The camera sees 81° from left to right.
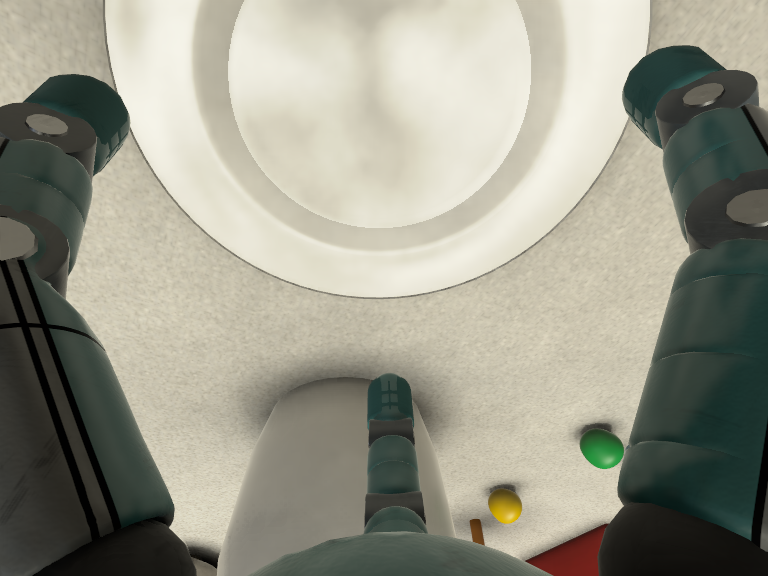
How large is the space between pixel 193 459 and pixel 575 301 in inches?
17.07

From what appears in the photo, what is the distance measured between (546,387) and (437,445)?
14.2 cm

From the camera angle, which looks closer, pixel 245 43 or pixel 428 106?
pixel 245 43

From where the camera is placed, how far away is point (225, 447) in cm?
48.5

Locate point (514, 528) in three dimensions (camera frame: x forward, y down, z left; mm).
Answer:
(669, 360, -196)

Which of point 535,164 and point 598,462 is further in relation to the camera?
point 598,462

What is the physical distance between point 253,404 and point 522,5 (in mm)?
382

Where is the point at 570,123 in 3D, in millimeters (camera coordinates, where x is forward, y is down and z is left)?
(237, -87, -99)

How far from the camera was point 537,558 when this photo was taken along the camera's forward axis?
0.74 metres

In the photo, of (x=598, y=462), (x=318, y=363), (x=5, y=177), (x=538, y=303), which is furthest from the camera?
(x=598, y=462)

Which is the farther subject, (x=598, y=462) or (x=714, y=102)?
(x=598, y=462)

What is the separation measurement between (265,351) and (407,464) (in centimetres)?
25.5

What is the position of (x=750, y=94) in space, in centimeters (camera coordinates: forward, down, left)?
(8.0, -3.4, -6.5)

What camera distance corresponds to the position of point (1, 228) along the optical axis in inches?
2.54

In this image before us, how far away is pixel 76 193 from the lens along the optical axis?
3.19 inches

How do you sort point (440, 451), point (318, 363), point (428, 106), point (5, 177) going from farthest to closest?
1. point (440, 451)
2. point (318, 363)
3. point (428, 106)
4. point (5, 177)

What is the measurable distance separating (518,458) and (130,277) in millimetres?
444

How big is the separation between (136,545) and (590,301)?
0.36 metres

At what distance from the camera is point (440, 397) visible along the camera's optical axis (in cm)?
43.2

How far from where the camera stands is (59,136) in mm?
85

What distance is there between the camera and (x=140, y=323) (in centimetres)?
35.2

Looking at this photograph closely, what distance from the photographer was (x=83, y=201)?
83mm

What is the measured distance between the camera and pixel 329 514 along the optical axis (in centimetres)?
29.8
